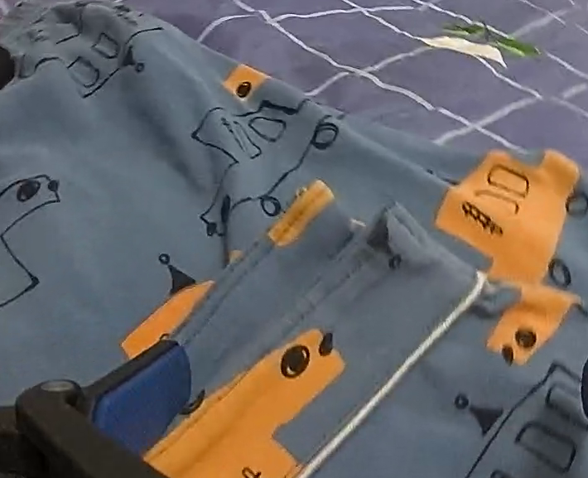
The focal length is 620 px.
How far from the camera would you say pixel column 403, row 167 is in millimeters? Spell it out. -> two hundred twenty-two millimetres
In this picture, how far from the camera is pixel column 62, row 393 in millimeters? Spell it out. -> ninety-two millimetres
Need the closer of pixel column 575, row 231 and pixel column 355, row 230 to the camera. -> pixel column 355, row 230
